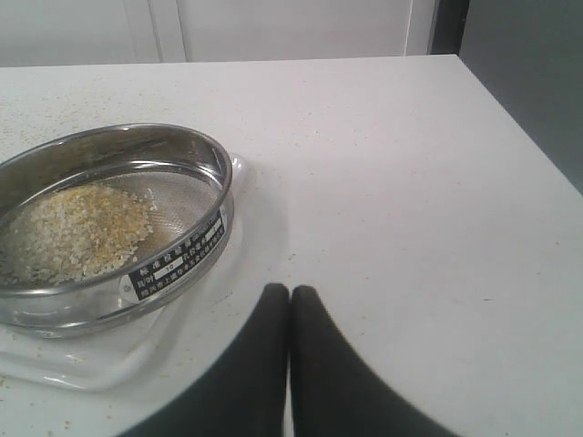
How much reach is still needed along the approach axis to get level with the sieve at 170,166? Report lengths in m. 0.316 m
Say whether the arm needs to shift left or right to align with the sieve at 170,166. left
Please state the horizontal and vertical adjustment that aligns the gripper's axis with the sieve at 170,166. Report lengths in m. 0.110 m left and 0.049 m down
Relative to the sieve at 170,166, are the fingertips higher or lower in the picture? lower
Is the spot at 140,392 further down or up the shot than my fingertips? down
